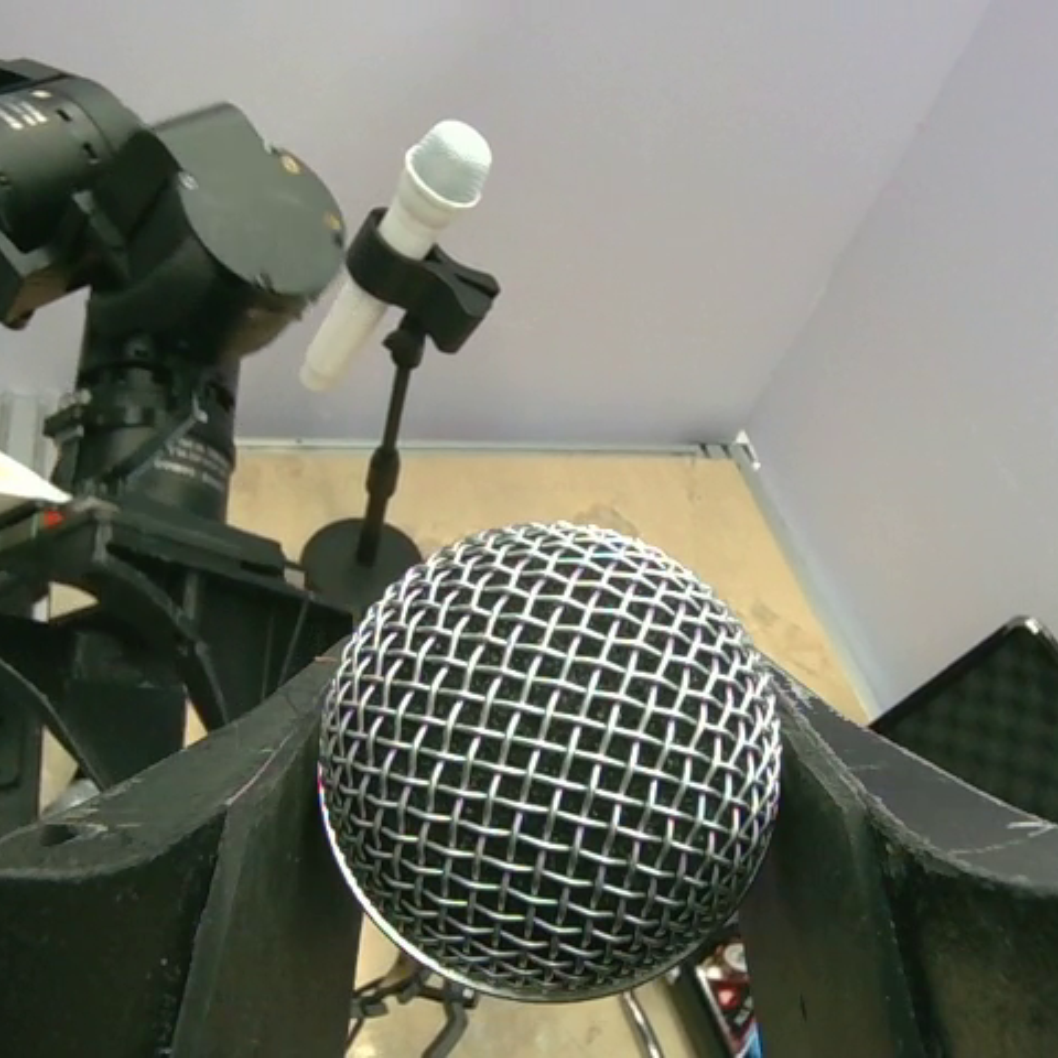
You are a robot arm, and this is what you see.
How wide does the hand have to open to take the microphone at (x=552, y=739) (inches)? I'd put it at 1.9in.
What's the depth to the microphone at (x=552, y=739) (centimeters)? 8.9cm from the camera.
